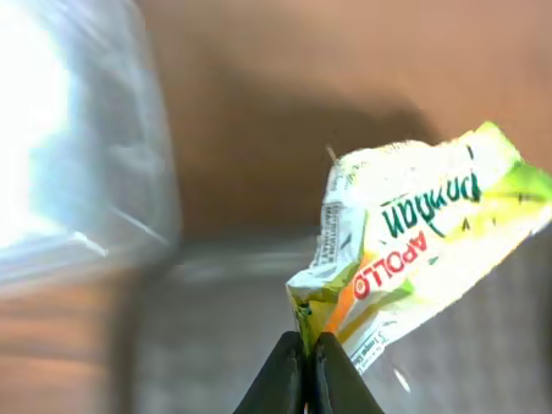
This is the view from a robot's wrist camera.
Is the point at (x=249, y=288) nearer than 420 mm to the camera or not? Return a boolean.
true
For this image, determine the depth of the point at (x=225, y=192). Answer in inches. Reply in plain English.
In camera coordinates, the point at (x=225, y=192) has a depth of 8.0 in.
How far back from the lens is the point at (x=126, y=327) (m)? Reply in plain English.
The range from the camera to the point at (x=126, y=327) is 0.183 m.
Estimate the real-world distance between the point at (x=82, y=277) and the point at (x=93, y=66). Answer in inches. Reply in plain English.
The point at (x=82, y=277) and the point at (x=93, y=66) sit about 4.1 in from each other.
